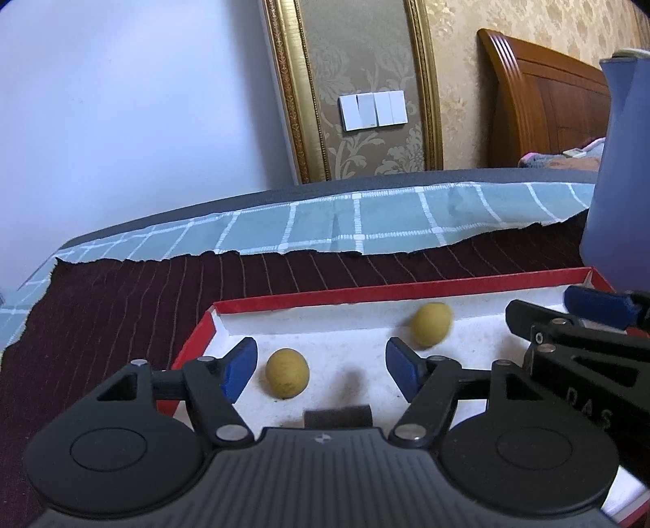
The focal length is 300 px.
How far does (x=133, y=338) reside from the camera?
0.253 m

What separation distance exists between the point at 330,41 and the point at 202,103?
0.356 metres

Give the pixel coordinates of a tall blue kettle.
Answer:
(622,171)

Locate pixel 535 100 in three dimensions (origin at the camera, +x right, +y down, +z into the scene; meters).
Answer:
(0.689, -0.545, 0.683)

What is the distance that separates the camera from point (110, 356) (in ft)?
0.770

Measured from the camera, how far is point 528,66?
64.6 cm

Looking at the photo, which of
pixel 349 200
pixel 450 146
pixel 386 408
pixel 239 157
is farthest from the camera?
pixel 450 146

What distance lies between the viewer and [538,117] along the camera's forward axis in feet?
2.304

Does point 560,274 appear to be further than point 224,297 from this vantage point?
No

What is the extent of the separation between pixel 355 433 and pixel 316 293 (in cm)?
15.5

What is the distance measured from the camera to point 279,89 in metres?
0.608

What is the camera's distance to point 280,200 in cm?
47.8

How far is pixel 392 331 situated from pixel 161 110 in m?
0.782

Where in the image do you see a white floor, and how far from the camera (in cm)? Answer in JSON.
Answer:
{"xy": [345, 359], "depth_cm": 20.3}

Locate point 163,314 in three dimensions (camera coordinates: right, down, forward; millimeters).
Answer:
(-160, 45, 275)

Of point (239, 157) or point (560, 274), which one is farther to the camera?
point (239, 157)

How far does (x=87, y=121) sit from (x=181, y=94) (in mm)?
295

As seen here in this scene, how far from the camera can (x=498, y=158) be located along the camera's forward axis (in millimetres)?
823

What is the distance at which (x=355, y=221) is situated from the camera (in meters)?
0.377
